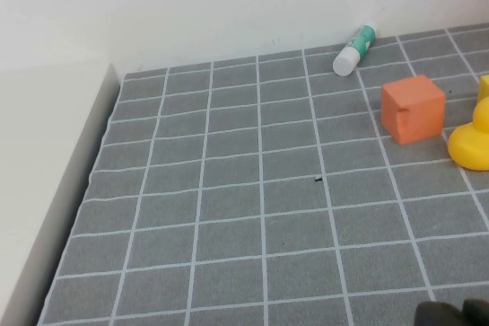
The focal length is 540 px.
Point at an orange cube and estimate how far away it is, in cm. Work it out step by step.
Position in the image: (413, 101)
Edges: (382, 117), (445, 101)
Apparent size = √((445 − 382)² + (117 − 101)²) = 65 px
Physical size ≈ 5.5 cm
Distance from the camera = focal length × physical size ÷ apparent size = 540 × 5.5 ÷ 65 = 45.7 cm
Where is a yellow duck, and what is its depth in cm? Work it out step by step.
Position in the image: (483, 145)
Edges: (483, 99), (483, 170)
Apparent size = 170 − 99 = 71 px
Physical size ≈ 5.4 cm
Distance from the camera = focal length × physical size ÷ apparent size = 540 × 5.4 ÷ 71 = 41.1 cm
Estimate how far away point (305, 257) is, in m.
0.378
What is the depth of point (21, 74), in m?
0.680
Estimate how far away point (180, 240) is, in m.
0.414
